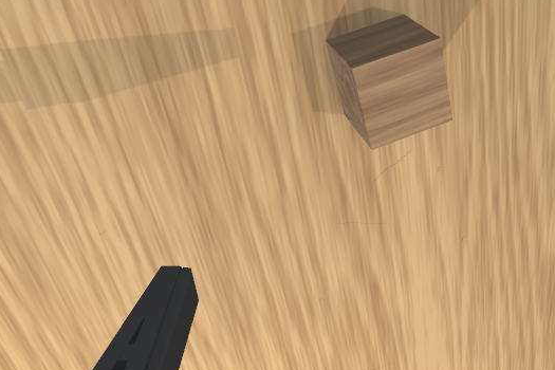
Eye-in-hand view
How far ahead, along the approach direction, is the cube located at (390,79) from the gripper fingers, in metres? 0.105 m
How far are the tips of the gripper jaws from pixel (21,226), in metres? 0.178 m
